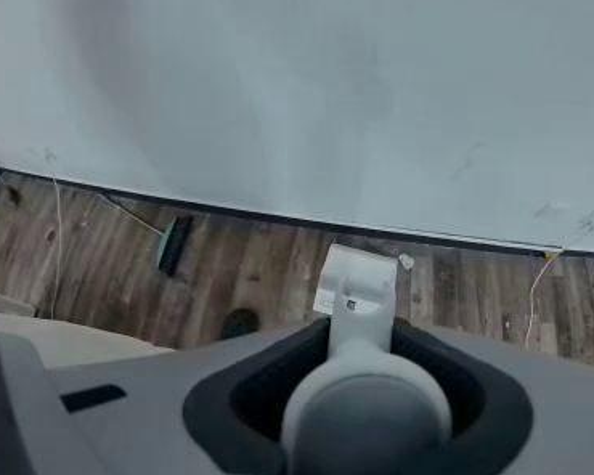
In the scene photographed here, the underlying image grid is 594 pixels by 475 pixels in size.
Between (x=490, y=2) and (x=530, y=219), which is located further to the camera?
(x=530, y=219)

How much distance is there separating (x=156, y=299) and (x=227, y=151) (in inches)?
28.74

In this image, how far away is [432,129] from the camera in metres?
0.412

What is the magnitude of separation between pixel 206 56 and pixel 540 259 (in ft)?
4.567

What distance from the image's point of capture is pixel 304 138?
0.552 m

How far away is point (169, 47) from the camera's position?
0.396 meters

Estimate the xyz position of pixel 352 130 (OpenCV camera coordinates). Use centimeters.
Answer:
(11.4, -23.2, 48.6)

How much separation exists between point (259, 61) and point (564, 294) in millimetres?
1411

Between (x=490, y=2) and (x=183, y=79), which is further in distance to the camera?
(x=183, y=79)

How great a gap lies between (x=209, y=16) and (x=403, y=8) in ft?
1.066

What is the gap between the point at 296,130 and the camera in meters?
0.534

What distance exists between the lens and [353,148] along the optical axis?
1.755ft

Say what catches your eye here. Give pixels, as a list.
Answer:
- pan [355,284]

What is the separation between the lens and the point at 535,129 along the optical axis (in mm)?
307

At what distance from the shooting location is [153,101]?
1.818 ft

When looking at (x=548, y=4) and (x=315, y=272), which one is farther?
(x=315, y=272)

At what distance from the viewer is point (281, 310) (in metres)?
0.919

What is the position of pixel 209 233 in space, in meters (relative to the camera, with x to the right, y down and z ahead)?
(-0.384, -0.013, 1.089)
